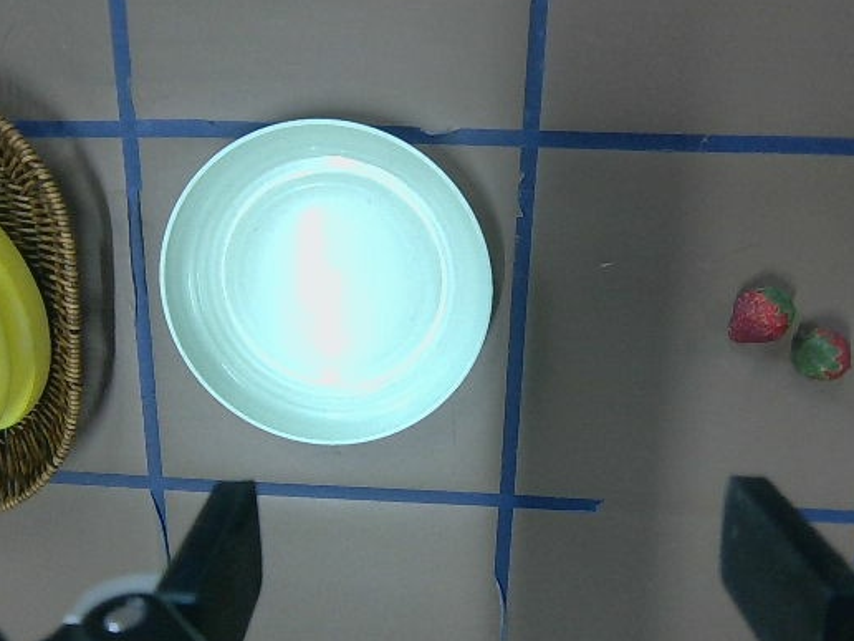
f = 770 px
**In this gripper-camera shot, is the strawberry at (763,312) positioned more than 14 cm from the fingertips, measured point to point?**
Yes

**If the strawberry at (763,312) had to go to where the plate at (326,284) is, what would the move be in the camera's left/right, up/down and forward/back directions? Measure in cm. Use signs: + is right and down and forward.**
[-25.4, -1.7, 3.1]

